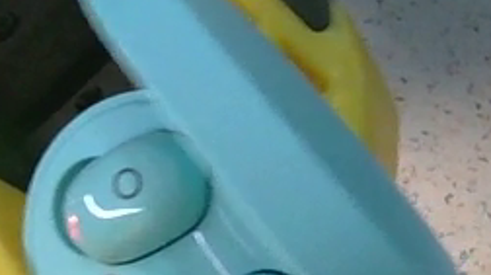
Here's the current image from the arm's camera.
the earbud near (x=141, y=194) max extent: 0.8 in
further back: the lid near (x=310, y=190) or the earbud near (x=141, y=194): The earbud
the earbud near (x=141, y=194) - width: 0.6 in
